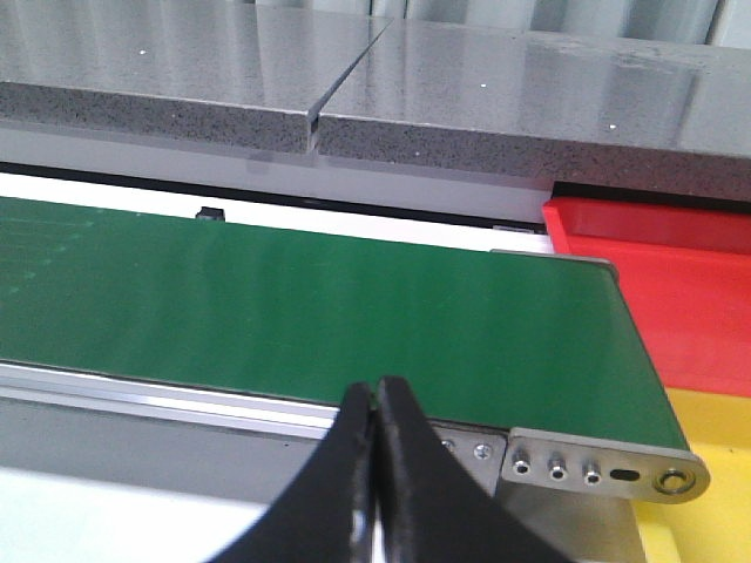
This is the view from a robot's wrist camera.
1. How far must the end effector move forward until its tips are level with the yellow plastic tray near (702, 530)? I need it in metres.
roughly 0.123 metres
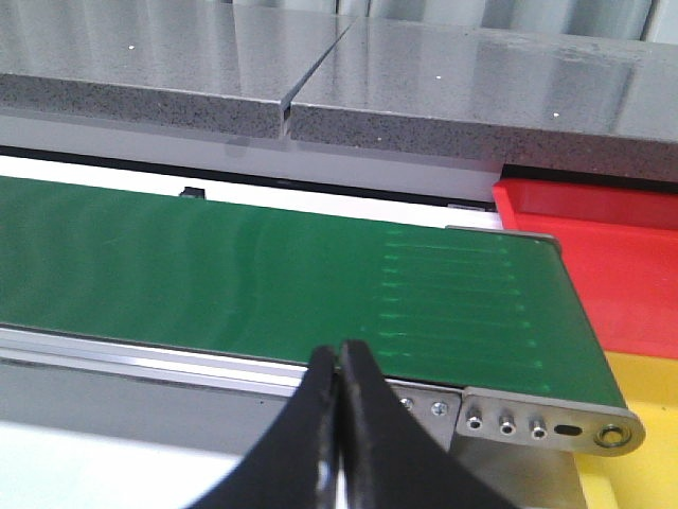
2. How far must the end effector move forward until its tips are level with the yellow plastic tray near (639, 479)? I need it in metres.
roughly 0.123 metres
